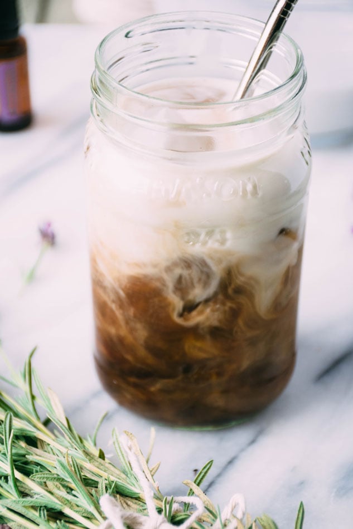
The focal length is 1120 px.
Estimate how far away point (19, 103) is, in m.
0.573
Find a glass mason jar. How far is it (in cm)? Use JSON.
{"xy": [197, 218], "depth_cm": 36.2}
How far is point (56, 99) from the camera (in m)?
0.606
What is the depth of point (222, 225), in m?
0.364
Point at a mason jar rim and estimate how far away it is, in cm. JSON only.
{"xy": [211, 19], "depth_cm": 40.0}
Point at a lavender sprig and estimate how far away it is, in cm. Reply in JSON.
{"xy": [44, 248], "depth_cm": 50.1}
